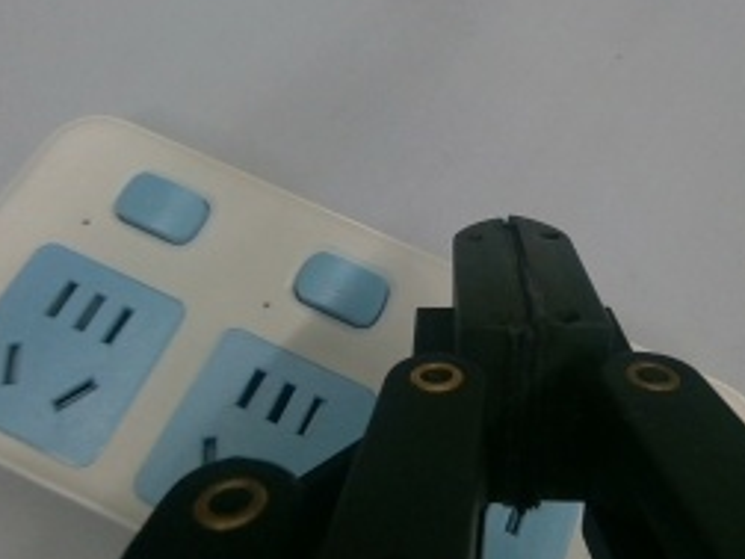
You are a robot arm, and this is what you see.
How much is the width of the rounded blue rocker switch located at (161, 202)? No need to be exact.
Roughly 1 cm
Report the longest visible dimension of the rounded blue rocker switch located at (161, 202). No need to be exact.
Roughly 2 cm
